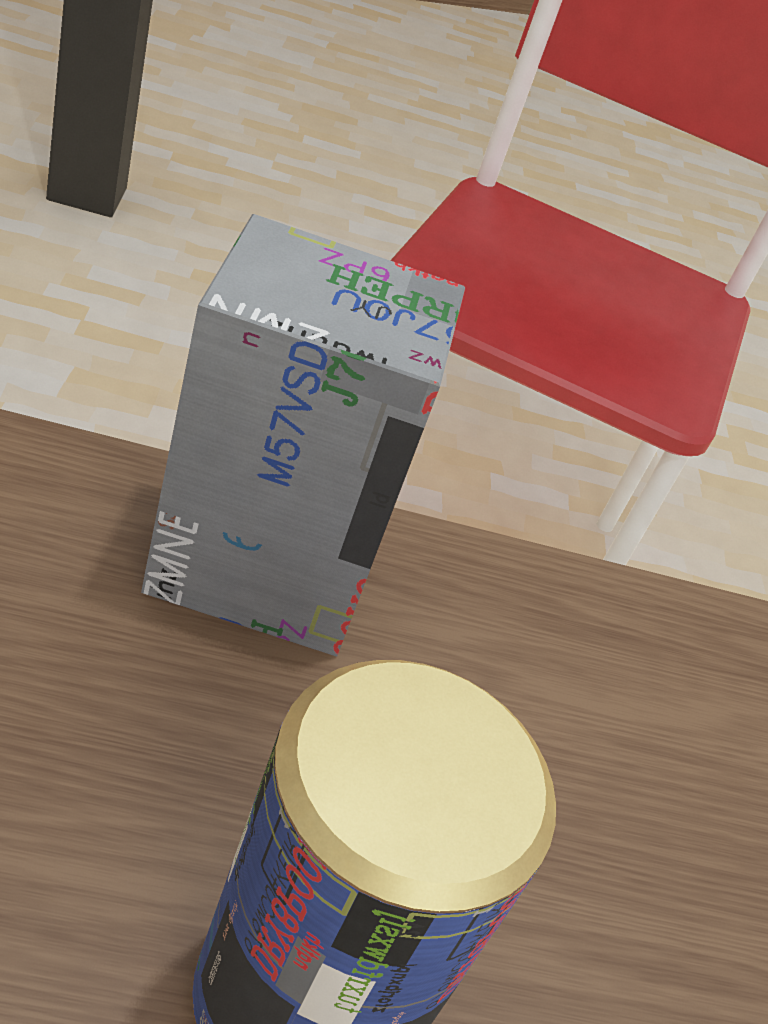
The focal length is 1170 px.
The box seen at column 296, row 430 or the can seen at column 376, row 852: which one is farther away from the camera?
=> the box
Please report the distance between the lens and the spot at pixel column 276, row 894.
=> 10.3 inches
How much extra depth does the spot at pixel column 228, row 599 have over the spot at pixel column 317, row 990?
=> 6.3 inches
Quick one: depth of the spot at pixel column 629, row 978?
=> 14.8 inches
